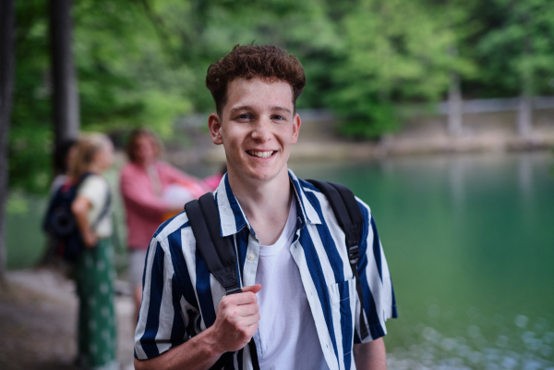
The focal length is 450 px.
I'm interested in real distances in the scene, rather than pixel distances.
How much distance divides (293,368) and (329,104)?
28652 mm

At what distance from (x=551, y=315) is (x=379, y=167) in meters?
16.0

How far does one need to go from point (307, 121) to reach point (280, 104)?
28224 millimetres

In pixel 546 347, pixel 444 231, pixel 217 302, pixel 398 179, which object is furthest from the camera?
pixel 398 179

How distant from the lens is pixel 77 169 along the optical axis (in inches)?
131

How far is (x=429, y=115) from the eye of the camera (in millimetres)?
26812

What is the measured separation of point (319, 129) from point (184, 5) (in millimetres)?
22061

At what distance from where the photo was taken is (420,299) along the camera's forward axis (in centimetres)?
645

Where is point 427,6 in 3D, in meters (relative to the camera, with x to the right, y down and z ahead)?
(2.21, -2.60, 6.64)

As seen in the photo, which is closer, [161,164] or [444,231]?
[161,164]

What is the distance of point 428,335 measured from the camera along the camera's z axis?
17.5 feet

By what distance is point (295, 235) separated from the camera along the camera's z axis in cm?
126

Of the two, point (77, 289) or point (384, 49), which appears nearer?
point (77, 289)

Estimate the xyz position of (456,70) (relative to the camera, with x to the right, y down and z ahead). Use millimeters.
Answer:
(8869, -5632, 22453)

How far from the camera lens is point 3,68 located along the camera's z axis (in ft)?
16.9

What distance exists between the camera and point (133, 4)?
270 inches

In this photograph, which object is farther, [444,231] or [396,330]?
[444,231]

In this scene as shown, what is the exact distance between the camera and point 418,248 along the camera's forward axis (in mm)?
8844

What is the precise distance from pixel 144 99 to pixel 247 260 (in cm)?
737

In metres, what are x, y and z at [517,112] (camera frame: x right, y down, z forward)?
(10.30, -3.10, 19.47)

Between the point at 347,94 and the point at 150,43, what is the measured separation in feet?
66.3

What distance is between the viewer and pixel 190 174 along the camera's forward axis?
2233 cm

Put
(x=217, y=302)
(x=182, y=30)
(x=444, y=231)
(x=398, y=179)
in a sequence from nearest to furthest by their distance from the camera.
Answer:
(x=217, y=302), (x=182, y=30), (x=444, y=231), (x=398, y=179)
